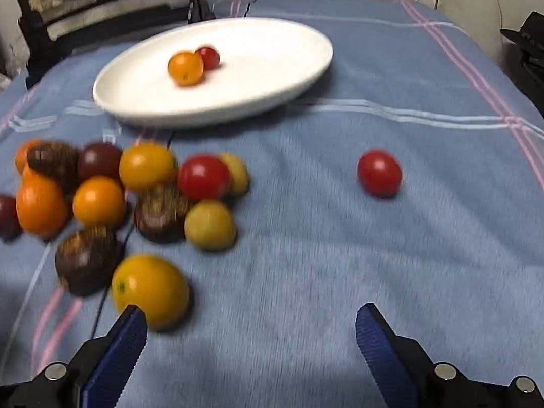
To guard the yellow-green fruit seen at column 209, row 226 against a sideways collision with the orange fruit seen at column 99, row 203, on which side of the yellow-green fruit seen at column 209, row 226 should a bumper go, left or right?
left

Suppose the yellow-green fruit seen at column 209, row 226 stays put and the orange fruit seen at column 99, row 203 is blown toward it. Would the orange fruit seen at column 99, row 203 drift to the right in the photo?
yes

